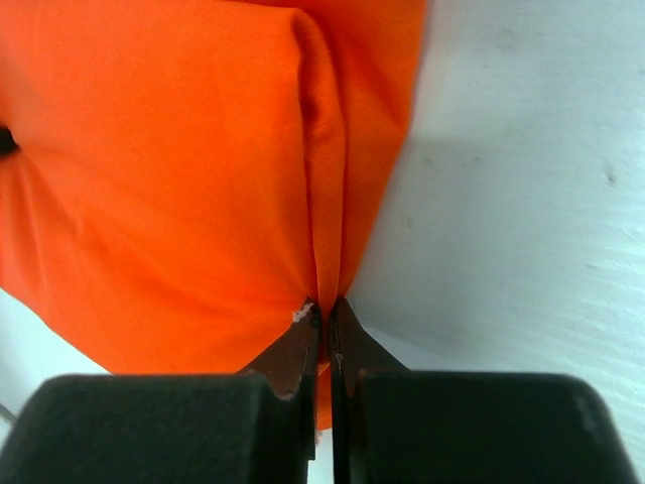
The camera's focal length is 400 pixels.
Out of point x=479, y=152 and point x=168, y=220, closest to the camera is point x=479, y=152.
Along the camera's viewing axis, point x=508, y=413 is 3.1cm out.
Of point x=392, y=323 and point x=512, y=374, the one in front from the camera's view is point x=512, y=374.
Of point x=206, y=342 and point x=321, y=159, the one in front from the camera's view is point x=321, y=159.
